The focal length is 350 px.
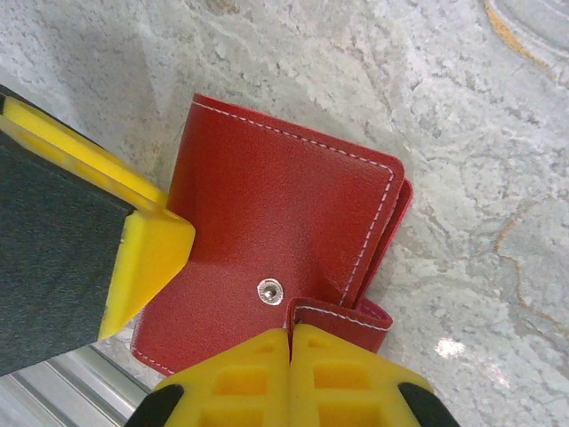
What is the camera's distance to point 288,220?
0.107 m

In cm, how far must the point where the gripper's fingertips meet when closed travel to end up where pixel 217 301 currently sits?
3.7

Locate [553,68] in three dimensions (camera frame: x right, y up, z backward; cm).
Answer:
(6.9, 3.8, -8.9)

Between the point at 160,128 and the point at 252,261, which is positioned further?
the point at 160,128

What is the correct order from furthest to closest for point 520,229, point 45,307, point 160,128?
point 160,128 → point 520,229 → point 45,307

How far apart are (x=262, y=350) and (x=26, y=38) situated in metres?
0.180

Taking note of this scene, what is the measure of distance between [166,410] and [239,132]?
0.256 ft

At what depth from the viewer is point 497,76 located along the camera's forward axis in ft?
0.308

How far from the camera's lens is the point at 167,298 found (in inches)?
5.03

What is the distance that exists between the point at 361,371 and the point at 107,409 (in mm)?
168

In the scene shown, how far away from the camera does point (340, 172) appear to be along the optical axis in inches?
3.94

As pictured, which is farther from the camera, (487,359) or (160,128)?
(160,128)

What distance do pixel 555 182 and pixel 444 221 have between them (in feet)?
0.097

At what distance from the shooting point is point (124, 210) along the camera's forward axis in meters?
0.080

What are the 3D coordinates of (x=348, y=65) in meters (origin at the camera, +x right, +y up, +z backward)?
(0.020, 0.046, -0.108)

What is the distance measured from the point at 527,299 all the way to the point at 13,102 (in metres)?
0.163

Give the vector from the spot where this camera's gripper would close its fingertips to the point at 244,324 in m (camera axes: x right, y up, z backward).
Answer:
(-0.015, -0.002, -0.024)

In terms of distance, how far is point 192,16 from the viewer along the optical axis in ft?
0.413

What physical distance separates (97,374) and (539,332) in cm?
19.4

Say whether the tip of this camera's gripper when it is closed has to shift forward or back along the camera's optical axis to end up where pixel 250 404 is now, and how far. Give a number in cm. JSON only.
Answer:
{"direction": "back", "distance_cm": 3.5}

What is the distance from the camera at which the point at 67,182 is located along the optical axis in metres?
0.071

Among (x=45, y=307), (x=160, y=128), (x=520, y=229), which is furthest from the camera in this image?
(x=160, y=128)

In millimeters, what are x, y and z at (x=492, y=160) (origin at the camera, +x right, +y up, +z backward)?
(58, 15, -97)

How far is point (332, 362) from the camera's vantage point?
7.1 cm

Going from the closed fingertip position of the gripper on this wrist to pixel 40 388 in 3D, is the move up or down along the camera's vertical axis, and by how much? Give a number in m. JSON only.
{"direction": "down", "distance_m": 0.065}

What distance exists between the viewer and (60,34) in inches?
5.96
